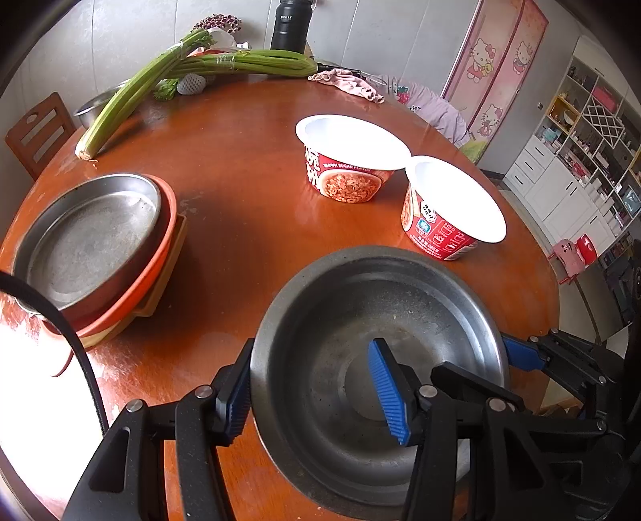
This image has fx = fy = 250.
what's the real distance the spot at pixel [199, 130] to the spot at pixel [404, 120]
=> Approximately 15.4 inches.
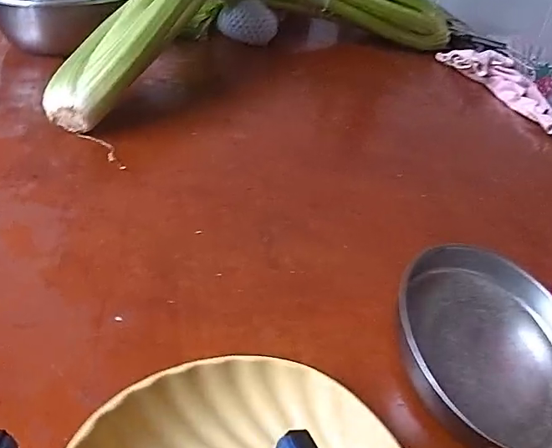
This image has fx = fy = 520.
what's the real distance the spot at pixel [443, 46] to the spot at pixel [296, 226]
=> Approximately 20.3 inches.
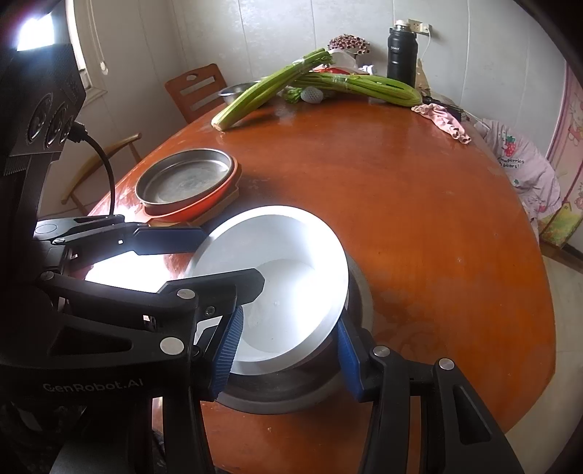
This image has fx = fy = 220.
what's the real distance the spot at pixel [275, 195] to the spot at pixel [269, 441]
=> Approximately 10.6 inches.
